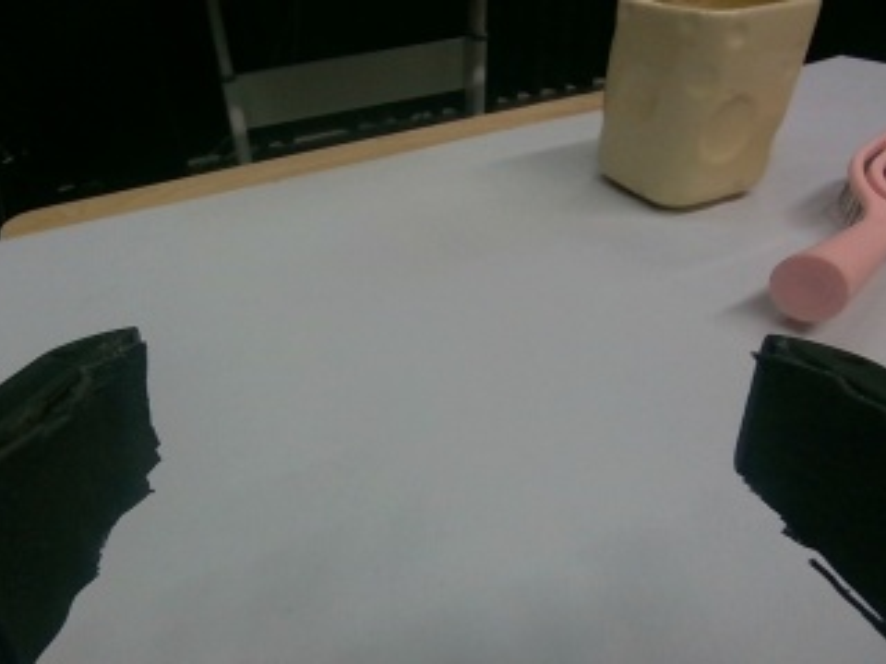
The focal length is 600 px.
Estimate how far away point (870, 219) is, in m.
0.294
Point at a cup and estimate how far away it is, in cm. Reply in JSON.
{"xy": [707, 56], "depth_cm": 30.6}
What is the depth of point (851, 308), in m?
0.280
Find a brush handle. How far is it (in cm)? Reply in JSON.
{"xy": [818, 280], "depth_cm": 25.6}
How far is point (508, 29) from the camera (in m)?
2.173
